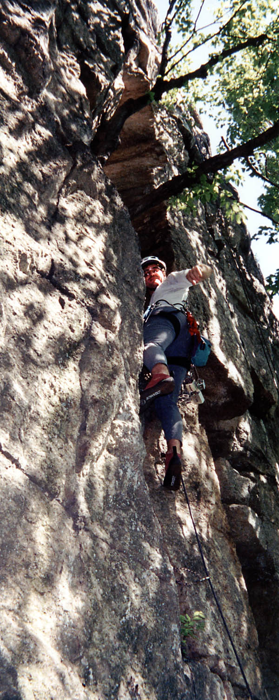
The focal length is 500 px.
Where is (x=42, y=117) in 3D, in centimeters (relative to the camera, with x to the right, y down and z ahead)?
(-83, -199, 429)

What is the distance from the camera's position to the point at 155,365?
4719 mm

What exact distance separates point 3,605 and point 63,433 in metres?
1.13

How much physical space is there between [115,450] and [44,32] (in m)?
3.72

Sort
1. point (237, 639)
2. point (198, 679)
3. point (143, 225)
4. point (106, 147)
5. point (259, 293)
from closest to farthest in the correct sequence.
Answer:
point (198, 679) → point (237, 639) → point (106, 147) → point (143, 225) → point (259, 293)

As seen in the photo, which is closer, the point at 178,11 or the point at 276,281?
the point at 178,11

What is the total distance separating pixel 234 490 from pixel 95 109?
476cm

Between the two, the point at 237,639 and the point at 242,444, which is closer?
the point at 237,639

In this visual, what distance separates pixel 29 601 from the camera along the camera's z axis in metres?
2.63

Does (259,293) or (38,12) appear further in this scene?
(259,293)

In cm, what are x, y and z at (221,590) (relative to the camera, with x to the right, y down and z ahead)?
(82, 239, 499)

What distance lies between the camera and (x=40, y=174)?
404 cm

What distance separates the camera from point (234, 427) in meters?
6.81

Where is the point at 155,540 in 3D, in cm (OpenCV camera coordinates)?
(12, 144, 379)

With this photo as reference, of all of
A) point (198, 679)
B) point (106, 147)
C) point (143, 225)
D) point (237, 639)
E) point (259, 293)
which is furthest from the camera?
point (259, 293)

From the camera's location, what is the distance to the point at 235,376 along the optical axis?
22.0 feet

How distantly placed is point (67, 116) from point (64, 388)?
2765mm

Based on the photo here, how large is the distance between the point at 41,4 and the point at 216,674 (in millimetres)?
5959

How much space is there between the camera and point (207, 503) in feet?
17.8

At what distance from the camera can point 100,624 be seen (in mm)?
3037

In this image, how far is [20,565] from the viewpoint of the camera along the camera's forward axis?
8.82 ft

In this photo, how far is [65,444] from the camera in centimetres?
335

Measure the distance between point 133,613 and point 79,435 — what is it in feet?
3.99
